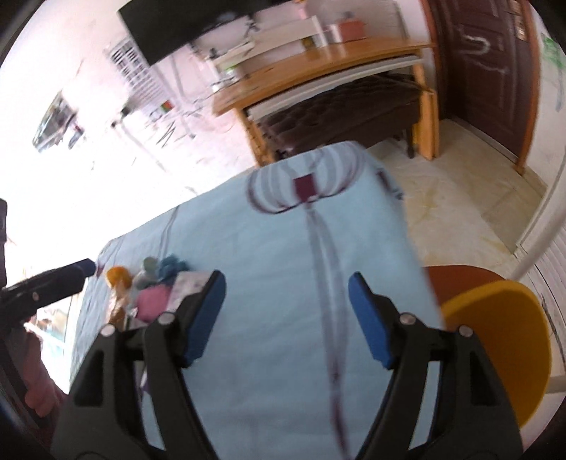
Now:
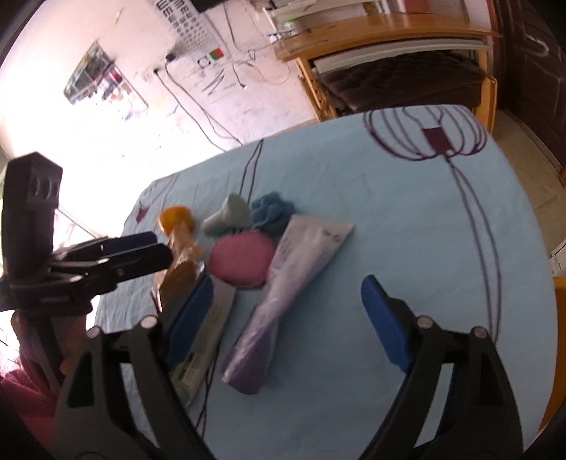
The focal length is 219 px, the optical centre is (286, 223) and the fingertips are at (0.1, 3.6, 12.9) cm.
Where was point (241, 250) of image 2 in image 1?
[152, 299]
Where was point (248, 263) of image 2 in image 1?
[156, 308]
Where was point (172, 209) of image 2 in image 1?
[114, 268]
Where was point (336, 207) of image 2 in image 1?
[214, 262]
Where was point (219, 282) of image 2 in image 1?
[140, 322]
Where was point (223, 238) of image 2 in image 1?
[144, 290]
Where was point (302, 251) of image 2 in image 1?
[180, 299]
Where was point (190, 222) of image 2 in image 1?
[127, 278]
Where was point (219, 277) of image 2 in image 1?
[140, 319]
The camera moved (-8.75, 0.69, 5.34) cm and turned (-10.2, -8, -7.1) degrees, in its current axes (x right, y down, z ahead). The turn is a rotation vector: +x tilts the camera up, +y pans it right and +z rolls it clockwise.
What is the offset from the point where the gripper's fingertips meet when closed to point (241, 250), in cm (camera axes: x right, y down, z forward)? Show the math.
Match in image 1: (152, 299)
Lens distortion: too large to triangulate
Depth ≈ 17.4 cm
Right of the camera = (x − centre x) × depth / focal length = (241 − 286) × 17.4 / 219 = -3.6 cm
Down from the camera = (y − centre y) × depth / focal length = (250 − 223) × 17.4 / 219 = 2.1 cm
From the fingertips = (right, down, depth) − fingertips = (-3.6, 2.1, 17.4) − (0.1, 3.6, 12.9) = (-3.7, -1.5, 4.5) cm
Between the fingers? no
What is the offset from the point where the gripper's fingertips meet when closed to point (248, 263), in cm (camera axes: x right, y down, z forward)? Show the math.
Match in image 1: (156, 308)
Lens distortion: too large to triangulate
Depth ≈ 16.6 cm
Right of the camera = (x − centre x) × depth / focal length = (248 − 286) × 16.6 / 219 = -2.9 cm
Down from the camera = (y − centre y) × depth / focal length = (263 − 223) × 16.6 / 219 = 3.0 cm
From the fingertips = (right, down, depth) − fingertips = (-2.9, 3.0, 16.6) − (0.1, 3.6, 12.9) = (-3.0, -0.6, 3.7) cm
Between the fingers? no
